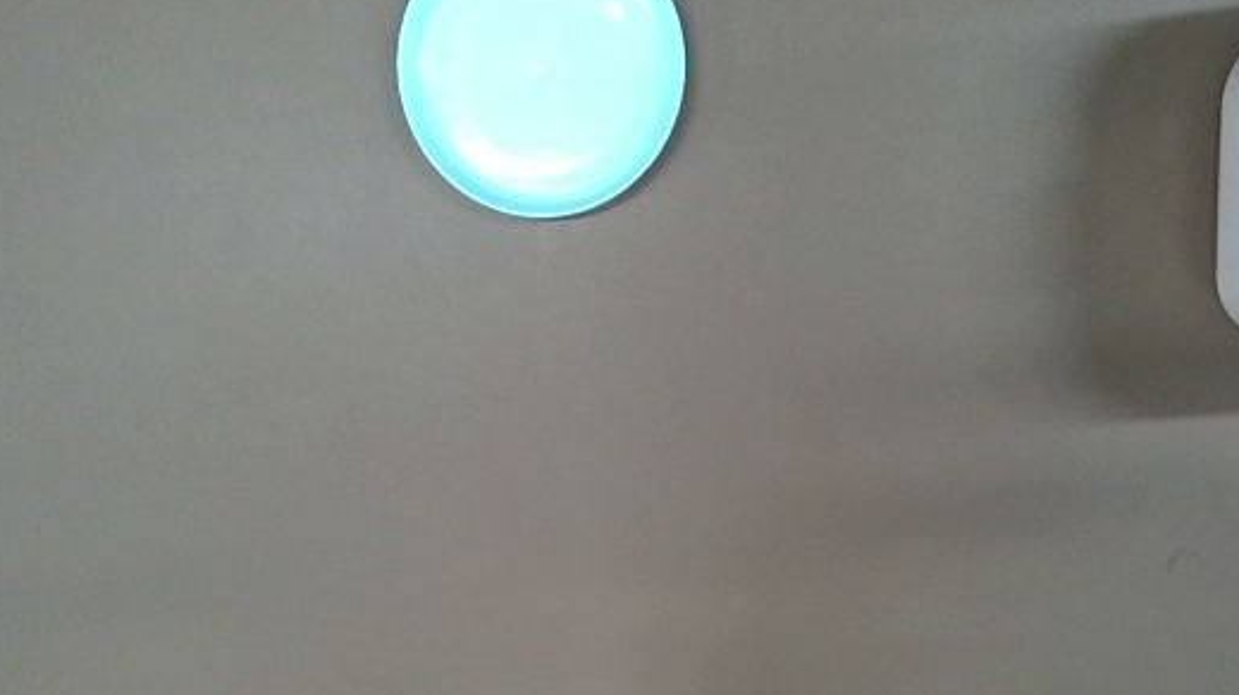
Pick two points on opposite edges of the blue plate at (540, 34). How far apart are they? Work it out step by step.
True span ≈ 18.4 cm
Opposite edges: (397, 64), (683, 64)
Span in pixels = 683 − 397 = 286 px
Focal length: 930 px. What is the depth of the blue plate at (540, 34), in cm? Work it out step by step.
Depth = focal length × true span ÷ span in pixels = 930 × 18.4 ÷ 286 = 59.8 cm
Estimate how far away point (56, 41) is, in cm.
61.6
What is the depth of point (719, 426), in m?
0.65
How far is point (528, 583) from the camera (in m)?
0.68
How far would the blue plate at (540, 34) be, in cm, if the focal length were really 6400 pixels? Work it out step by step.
Depth = focal length × true span ÷ span in pixels = 6400 × 18.4 ÷ 286 = 411.7 cm
